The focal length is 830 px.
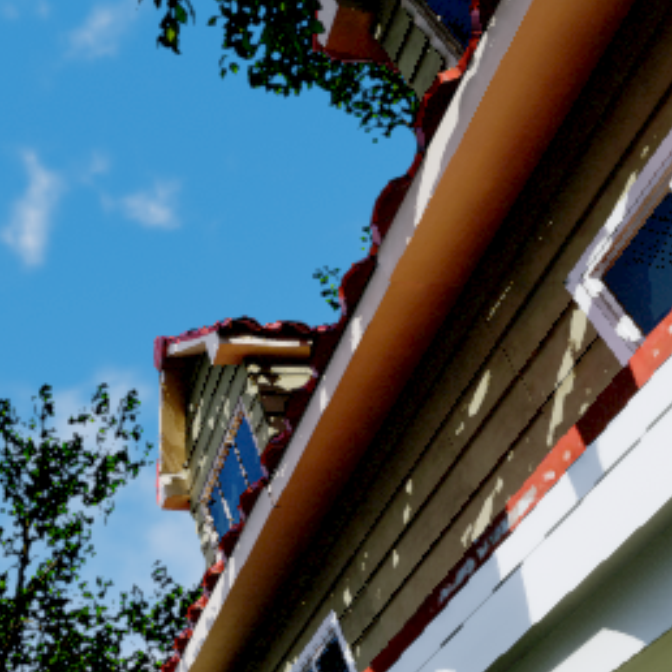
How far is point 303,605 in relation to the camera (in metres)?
6.41

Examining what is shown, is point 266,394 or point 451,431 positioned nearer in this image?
point 451,431

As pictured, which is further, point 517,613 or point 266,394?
point 266,394

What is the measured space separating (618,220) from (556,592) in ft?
9.79

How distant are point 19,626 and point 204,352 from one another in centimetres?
1509

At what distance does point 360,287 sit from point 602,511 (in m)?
4.08

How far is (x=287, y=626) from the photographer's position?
663cm

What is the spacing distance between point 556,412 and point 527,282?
2.30ft

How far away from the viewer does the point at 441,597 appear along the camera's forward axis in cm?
161

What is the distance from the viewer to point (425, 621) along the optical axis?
1.64m

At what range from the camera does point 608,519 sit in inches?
50.4

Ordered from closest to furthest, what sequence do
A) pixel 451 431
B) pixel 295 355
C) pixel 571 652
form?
1. pixel 571 652
2. pixel 451 431
3. pixel 295 355

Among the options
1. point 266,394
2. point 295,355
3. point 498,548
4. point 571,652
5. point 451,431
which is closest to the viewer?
point 571,652

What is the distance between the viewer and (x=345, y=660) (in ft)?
19.3

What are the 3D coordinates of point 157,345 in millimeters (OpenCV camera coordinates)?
(-1932, 158, 8968)

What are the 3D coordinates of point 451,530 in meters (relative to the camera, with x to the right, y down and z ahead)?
(0.67, 1.17, 4.88)

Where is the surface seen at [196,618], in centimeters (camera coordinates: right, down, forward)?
(-129, 263, 727)

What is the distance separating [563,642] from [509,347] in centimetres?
328

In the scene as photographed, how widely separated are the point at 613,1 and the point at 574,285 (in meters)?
1.17

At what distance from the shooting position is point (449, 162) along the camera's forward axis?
173 inches

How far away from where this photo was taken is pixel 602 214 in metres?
4.17

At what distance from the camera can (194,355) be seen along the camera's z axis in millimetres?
8868
